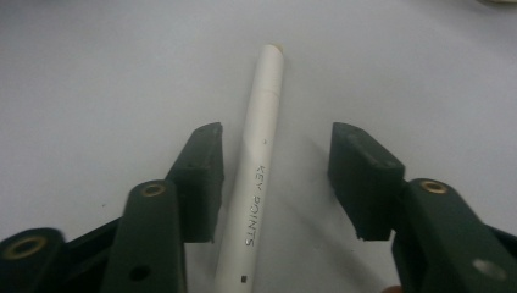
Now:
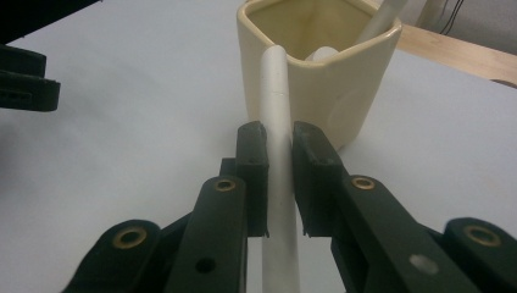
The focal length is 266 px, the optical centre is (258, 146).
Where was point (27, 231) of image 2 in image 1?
[107, 38]
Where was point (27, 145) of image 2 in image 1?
out of view
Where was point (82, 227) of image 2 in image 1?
[186, 43]
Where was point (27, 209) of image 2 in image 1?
[102, 13]
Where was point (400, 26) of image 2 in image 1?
out of view
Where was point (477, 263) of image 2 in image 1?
on the gripper
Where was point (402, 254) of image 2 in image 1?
on the gripper
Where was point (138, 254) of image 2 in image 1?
on the gripper
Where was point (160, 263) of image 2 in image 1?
on the gripper
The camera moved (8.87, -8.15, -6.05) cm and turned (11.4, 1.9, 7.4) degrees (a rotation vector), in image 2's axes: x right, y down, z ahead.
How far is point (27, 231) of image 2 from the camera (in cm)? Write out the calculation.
Same point in image 1: (107, 38)
Lens distortion: small
Without the rotation = (107, 38) rotated by (-11.4, -1.9, -7.4) degrees = (94, 114)
Shift in y = 114 − 231 = -117 px
Pixels from centre = 114 − 146 = -32 px
Depth = (focal length × move down − pixels from centre × move ahead) / shift = (266 × (-8.15) − (-32) × (-6.05)) / (-117) = (-2167.9 − 193.6) / (-117) = -2361.5 / (-117) = 20.2 cm
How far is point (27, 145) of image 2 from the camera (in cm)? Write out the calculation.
Same point in image 1: out of view, so can't triangulate
Estimated depth ≈ 25.0 cm
